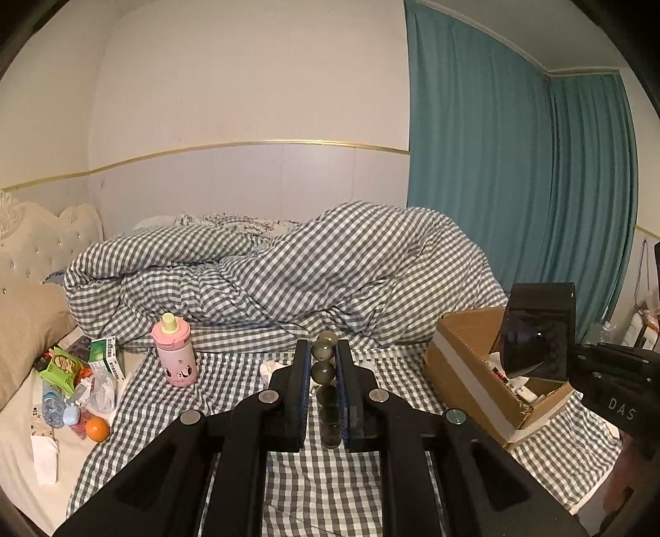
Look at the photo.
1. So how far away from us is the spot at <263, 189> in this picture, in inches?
50.1 inches
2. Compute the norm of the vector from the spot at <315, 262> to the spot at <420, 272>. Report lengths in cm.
26.9 centimeters
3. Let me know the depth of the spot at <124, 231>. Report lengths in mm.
1231 millimeters
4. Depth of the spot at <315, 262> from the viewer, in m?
0.541 meters
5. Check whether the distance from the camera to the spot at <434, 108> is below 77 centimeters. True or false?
false
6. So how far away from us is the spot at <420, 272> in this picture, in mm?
603 millimeters
